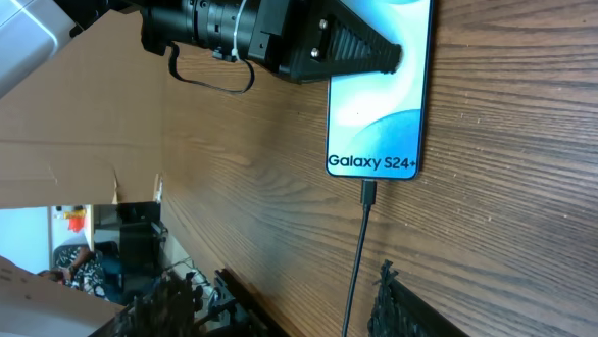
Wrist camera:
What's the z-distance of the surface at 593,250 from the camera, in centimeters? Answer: 19.4cm
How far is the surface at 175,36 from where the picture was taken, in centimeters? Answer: 26.6cm
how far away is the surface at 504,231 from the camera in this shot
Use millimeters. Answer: 229mm
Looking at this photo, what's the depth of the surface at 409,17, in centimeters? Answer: 25.9cm
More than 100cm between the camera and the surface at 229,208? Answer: No
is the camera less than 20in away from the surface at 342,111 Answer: Yes
